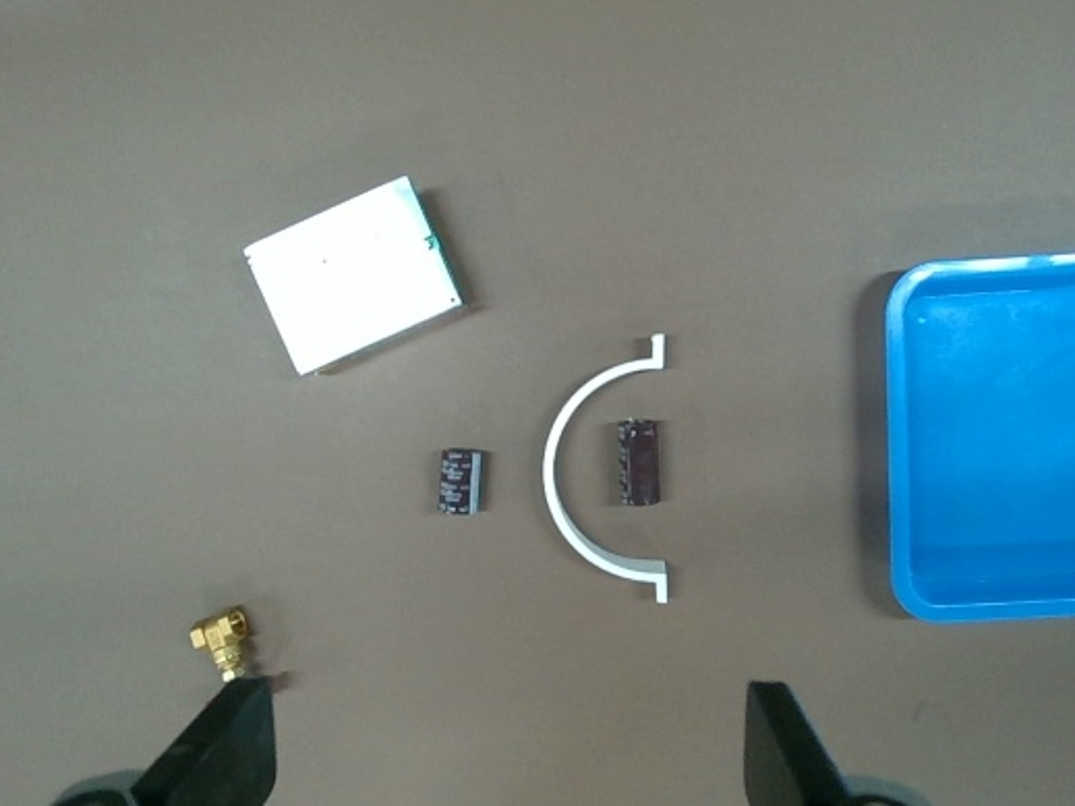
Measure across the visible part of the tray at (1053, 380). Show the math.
True size ~ 26.3 cm
Edges: (1049, 255), (1058, 614)
Size in pixels = sqrt((1058 - 1049)**2 + (614 - 255)**2) = 359 px
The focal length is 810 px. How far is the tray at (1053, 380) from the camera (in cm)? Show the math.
Distance from the camera = focal length * true size / size in pixels = 810 * 26.3 / 359 = 59.3 cm
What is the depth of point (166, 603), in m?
0.636
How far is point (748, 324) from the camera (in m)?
0.603
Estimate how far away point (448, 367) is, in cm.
61.3
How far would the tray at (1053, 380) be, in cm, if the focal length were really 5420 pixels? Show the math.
Distance from the camera = focal length * true size / size in pixels = 5420 * 26.3 / 359 = 397.1 cm
